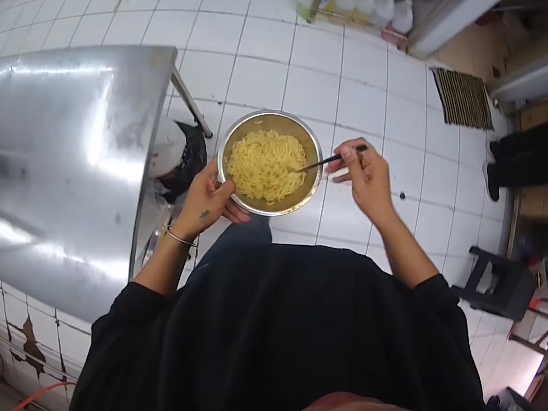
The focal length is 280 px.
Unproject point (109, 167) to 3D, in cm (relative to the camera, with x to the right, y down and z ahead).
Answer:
(-35.7, -8.1, 53.1)

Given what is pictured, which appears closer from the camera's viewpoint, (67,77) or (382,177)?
(382,177)

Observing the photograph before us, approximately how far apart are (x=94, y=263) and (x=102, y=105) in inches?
14.41

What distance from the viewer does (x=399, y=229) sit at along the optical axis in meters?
0.386

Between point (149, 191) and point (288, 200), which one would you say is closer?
point (288, 200)

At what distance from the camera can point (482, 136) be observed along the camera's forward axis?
4.851 feet

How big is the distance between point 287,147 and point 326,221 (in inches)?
40.24

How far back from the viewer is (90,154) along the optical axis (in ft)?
1.729

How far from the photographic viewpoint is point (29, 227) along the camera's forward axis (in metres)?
0.537

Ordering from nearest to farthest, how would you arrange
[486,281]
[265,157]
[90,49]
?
[265,157], [90,49], [486,281]

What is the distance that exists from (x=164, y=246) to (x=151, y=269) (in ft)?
0.129

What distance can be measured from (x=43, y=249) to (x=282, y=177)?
62.7 centimetres

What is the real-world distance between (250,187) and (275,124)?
133mm

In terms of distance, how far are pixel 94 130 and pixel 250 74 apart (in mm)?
1058

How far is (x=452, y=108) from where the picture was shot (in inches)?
58.44

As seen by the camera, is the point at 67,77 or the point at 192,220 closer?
the point at 192,220

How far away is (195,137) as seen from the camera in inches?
46.58

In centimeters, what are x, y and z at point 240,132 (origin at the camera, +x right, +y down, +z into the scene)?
(-5.9, -13.1, 48.9)

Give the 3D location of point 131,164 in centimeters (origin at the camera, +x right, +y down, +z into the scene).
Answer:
(-30.3, -8.7, 53.8)

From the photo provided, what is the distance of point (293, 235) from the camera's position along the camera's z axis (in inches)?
52.46

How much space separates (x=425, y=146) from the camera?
1477 mm

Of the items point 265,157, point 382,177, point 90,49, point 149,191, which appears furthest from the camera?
point 149,191

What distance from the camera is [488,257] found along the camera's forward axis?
58.16 inches
